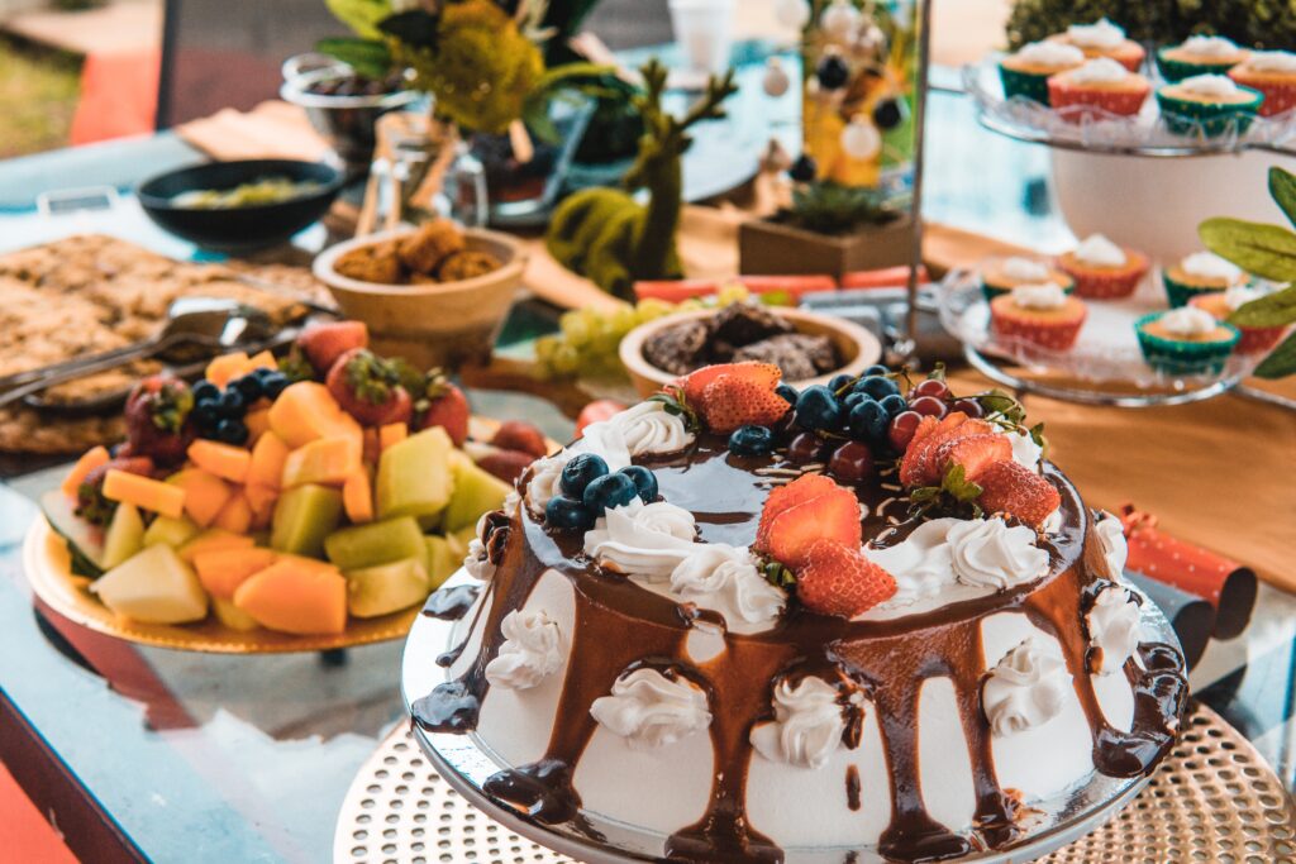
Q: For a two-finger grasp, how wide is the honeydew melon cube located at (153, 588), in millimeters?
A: 46 millimeters
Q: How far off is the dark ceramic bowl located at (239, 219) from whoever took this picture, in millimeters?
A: 1783 millimeters
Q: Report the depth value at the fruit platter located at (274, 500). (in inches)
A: 50.5 inches
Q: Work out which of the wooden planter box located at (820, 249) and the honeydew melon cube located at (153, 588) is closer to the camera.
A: the honeydew melon cube
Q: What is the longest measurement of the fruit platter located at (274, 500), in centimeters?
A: 30.7 centimeters
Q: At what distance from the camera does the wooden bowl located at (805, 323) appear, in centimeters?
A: 139.9 centimeters
